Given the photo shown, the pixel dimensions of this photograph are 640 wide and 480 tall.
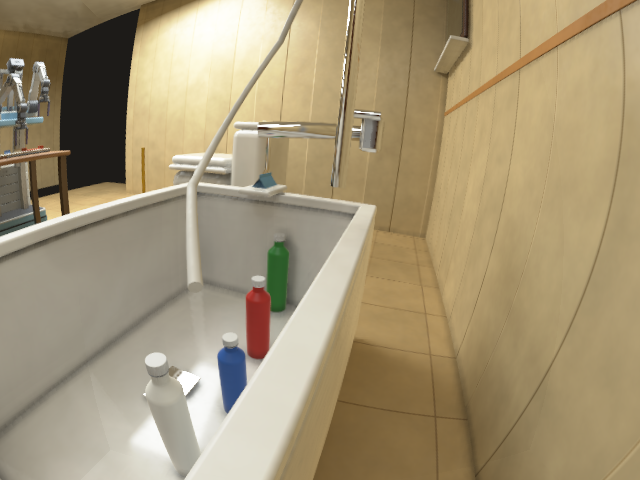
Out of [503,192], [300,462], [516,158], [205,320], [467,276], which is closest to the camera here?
[300,462]

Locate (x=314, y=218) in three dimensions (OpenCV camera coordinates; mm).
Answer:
(-21, -81, 1163)

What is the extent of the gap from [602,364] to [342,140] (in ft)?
2.223

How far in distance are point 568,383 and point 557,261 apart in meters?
0.279

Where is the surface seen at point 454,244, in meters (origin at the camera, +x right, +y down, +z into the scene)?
(0.769, 0.026, 1.661)

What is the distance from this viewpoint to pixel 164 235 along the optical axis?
1.109 m

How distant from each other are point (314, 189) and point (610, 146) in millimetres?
2741

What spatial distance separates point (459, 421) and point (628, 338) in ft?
2.398

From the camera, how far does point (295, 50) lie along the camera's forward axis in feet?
8.733

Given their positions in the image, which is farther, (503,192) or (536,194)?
(503,192)

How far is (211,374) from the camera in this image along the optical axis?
2.760 feet

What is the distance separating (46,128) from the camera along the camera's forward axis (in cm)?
354.4

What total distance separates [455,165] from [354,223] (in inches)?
55.15

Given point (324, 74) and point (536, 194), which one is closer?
point (536, 194)

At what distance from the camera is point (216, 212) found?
125.8 cm

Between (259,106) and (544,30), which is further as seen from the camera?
(259,106)

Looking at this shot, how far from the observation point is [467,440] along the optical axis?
2.525ft

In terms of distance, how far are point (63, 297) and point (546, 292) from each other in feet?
4.158

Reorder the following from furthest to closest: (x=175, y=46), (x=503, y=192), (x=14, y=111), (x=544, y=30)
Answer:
(x=175, y=46) > (x=14, y=111) > (x=503, y=192) > (x=544, y=30)

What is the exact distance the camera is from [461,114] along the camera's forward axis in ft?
5.949

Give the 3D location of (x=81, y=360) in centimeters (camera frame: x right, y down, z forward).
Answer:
(-75.4, 38.1, 72.5)

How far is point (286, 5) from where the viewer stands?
252.6 cm

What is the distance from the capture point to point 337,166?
67.3 centimetres
